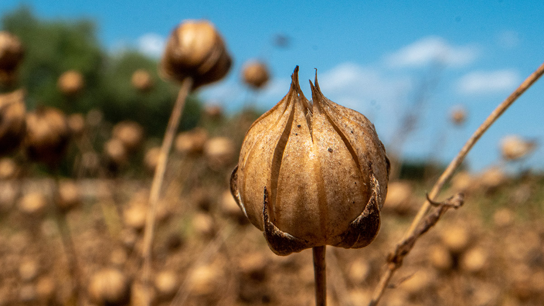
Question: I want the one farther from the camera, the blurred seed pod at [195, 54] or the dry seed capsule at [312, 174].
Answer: The blurred seed pod is the farther one.

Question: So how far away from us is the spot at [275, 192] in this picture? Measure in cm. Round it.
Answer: Estimated at 4 centimeters.

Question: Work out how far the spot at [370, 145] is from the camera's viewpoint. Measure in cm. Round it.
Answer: It's 4 centimeters away.

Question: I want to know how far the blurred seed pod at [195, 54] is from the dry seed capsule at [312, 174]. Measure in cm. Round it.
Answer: Roughly 3 centimeters in a straight line.

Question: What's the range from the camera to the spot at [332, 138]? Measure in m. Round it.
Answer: Looks like 0.04 meters.

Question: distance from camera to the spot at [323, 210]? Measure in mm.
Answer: Close to 38 millimeters.

